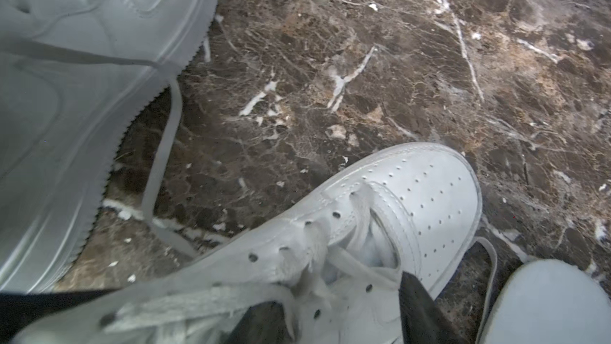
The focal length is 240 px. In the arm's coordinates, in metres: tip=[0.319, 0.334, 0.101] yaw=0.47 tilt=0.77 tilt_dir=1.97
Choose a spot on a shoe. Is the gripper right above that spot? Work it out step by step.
Shoe: at (106, 7)
Going straight down, the gripper lands at: (339, 282)
Error right in the image ≈ -0.134 m
Error up in the image ≈ 0.132 m
Image right, in the arm's axes = (cos(yaw), sin(yaw)) = (cos(0.47), sin(0.47)) = (0.892, 0.453)
Image up, in the arm's axes = (-sin(yaw), cos(yaw)) = (-0.453, 0.892)
Move = error right × image right + error up × image up = -0.134 × (0.892, 0.453) + 0.132 × (-0.453, 0.892) = (-0.179, 0.057) m
Goal = tip + move = (0.319, 0.334) + (-0.179, 0.057) = (0.140, 0.391) m
Distance to move = √((-0.179)² + 0.057²) = 0.188 m
Lined up (within 0.02 m)? 0.188 ≥ 0.02, so no
